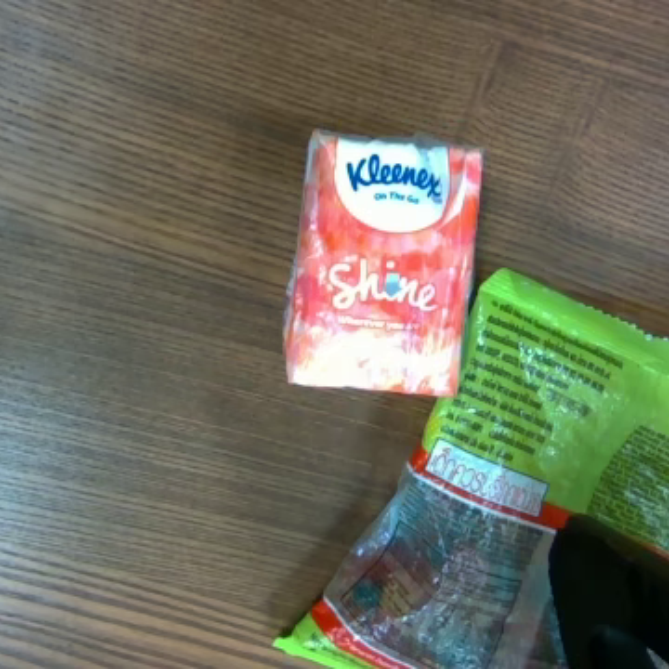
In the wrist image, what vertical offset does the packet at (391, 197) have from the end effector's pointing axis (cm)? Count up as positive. 3.2
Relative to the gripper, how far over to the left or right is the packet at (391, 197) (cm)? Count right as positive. 3.9
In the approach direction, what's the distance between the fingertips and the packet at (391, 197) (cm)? 9.9
